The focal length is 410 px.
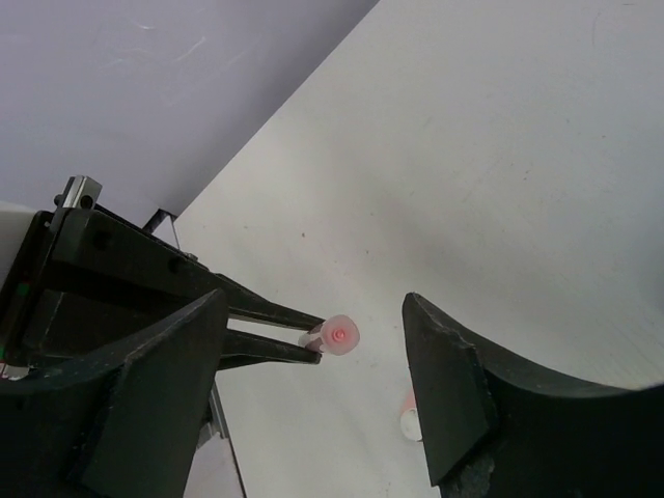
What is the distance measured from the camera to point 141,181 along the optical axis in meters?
0.716

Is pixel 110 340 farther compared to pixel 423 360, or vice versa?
pixel 110 340

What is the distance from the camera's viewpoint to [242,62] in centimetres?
64.7

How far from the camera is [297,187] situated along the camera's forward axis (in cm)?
57.5

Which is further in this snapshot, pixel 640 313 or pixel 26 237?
pixel 640 313

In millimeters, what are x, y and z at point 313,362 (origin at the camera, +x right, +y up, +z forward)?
(-9, -54, 205)

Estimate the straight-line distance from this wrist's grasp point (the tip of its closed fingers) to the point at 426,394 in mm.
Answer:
54

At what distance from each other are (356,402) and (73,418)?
1.223 ft

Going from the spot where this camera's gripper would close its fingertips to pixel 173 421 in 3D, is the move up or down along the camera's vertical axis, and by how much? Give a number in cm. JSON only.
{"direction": "down", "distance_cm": 2.4}

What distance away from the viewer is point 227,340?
0.184 metres

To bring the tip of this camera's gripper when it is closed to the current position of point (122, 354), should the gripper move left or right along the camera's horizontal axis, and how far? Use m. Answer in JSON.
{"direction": "left", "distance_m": 0.038}

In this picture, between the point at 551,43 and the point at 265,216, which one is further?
the point at 265,216

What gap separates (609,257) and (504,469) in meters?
0.322

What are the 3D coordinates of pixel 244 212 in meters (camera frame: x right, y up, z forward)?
(-0.136, 0.066, 0.626)

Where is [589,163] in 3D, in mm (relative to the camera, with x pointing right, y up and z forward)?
(228, 81, 357)

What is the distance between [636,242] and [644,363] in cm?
9.3

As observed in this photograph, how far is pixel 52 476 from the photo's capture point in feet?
0.198

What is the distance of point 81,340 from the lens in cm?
14.9

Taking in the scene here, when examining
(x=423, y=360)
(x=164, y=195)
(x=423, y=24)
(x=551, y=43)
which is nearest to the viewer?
(x=423, y=360)

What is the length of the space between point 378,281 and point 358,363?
89 millimetres

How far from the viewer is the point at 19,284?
0.151 metres

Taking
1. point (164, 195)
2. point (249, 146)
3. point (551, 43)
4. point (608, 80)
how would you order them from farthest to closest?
1. point (164, 195)
2. point (249, 146)
3. point (551, 43)
4. point (608, 80)

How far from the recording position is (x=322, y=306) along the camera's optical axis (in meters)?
0.474

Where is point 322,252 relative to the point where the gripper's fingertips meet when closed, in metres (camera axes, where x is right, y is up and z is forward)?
(-0.006, 0.020, 0.354)

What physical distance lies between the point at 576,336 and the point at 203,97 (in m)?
0.620

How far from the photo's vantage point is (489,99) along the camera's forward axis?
0.441 metres

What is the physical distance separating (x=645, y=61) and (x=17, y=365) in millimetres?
498
